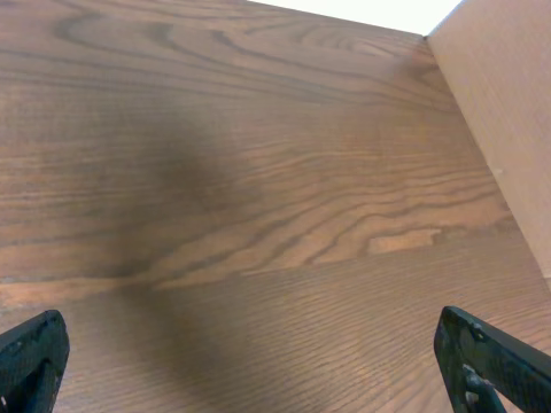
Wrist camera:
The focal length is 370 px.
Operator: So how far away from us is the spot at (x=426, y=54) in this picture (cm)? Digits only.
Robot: 62.6
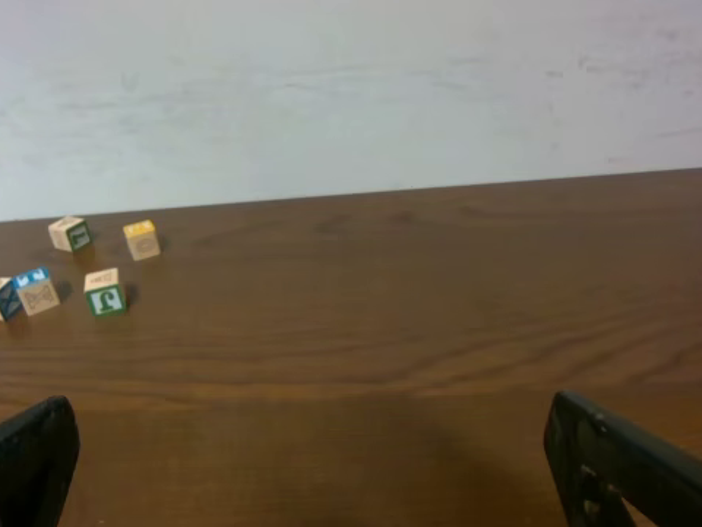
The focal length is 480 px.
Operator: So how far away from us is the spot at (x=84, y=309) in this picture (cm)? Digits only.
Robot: 41.4
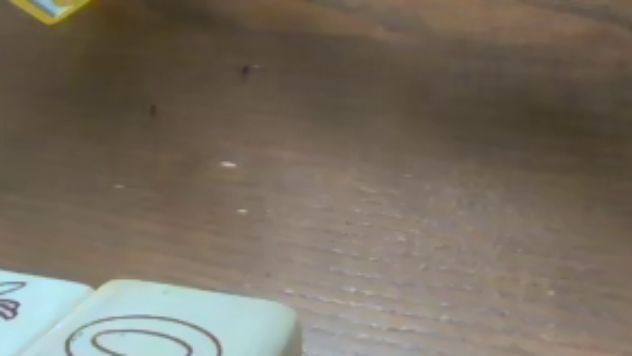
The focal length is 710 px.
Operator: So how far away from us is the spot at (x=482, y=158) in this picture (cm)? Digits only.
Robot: 23.5
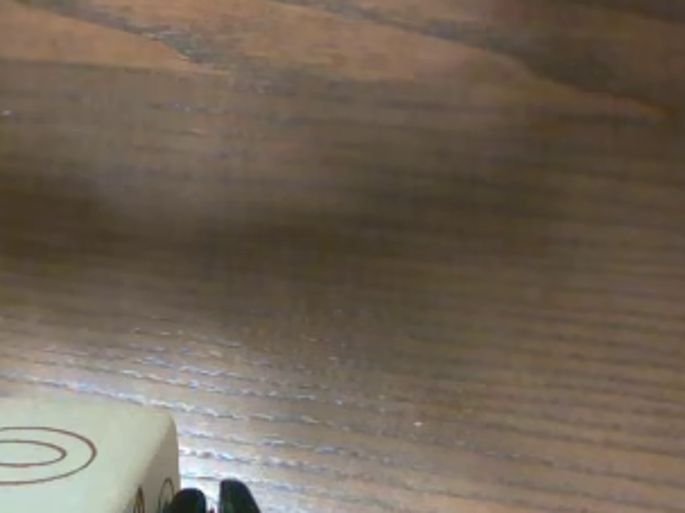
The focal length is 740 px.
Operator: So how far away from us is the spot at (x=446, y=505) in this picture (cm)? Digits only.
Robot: 17.4
